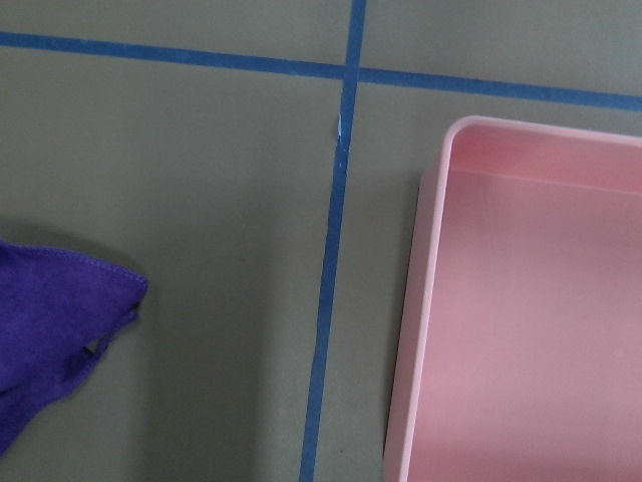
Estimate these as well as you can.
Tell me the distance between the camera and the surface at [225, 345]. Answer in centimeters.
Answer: 33.1 cm
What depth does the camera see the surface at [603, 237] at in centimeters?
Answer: 31.8 cm
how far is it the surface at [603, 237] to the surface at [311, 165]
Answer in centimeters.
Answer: 20.7 cm
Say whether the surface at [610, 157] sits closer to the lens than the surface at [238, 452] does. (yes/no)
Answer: yes
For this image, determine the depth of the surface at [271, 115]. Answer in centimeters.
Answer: 32.6 cm
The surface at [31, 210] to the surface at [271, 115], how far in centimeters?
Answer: 18.6 cm
